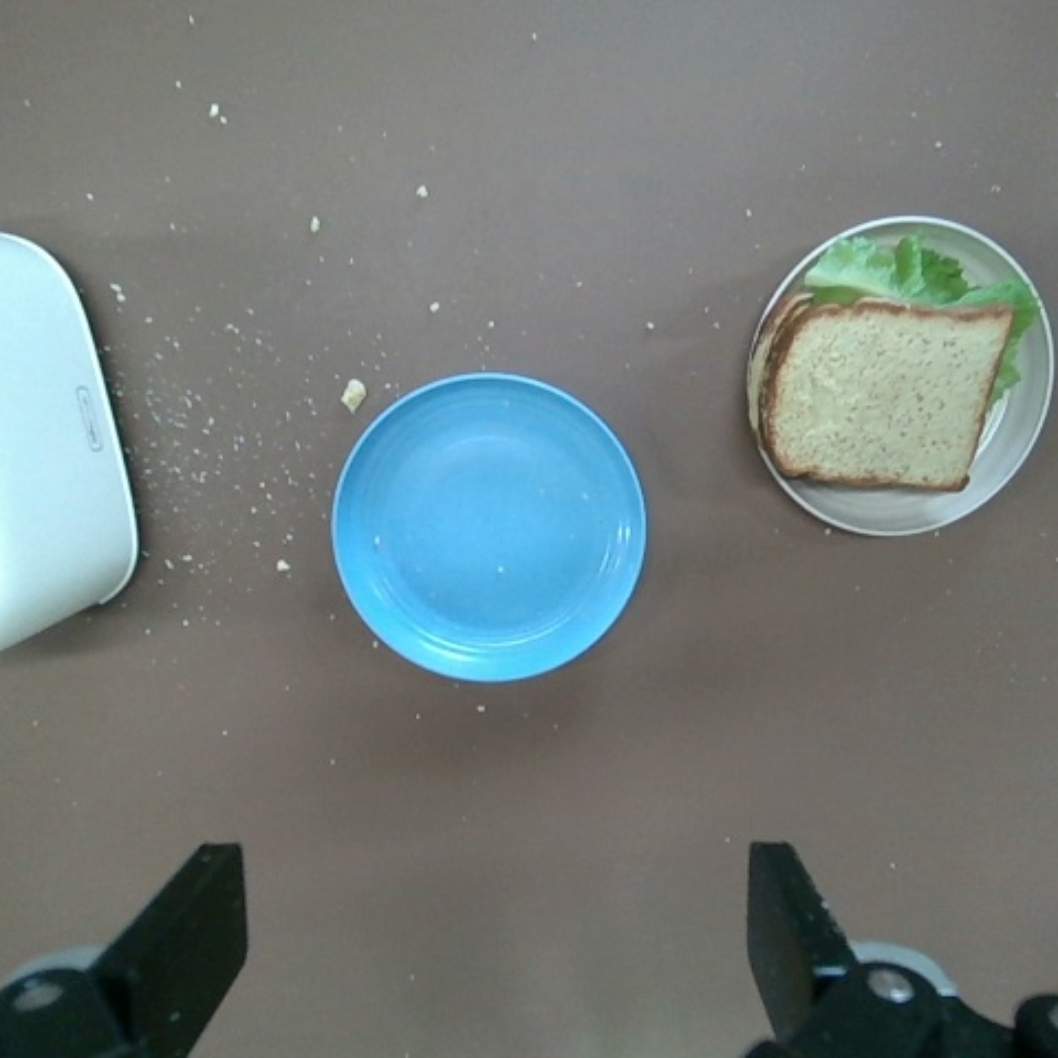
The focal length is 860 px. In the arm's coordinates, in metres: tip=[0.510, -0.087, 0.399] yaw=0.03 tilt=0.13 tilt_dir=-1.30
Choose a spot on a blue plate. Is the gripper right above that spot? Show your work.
Blue plate: at (490, 501)
Where the gripper would land: (517, 501)
Gap right in the image ~ -0.018 m
Gap up in the image ~ 0.001 m
Image right, in the arm's axes = (cos(yaw), sin(yaw)) = (cos(0.03), sin(0.03)) = (1.000, 0.030)
Image up, in the arm's axes = (-sin(yaw), cos(yaw)) = (-0.030, 1.000)
Move = gap right * image right + gap up * image up = -0.018 * (1.000, 0.030) + 0.001 * (-0.030, 1.000) = (-0.018, 0.000) m
Target = tip + move = (0.510, -0.087) + (-0.018, 0.000) = (0.492, -0.087) m
Length of the move = sqrt((-0.018)**2 + 0.000**2) = 0.018 m
Lined up (within 0.02 m)? 0.018 < 0.02, so yes
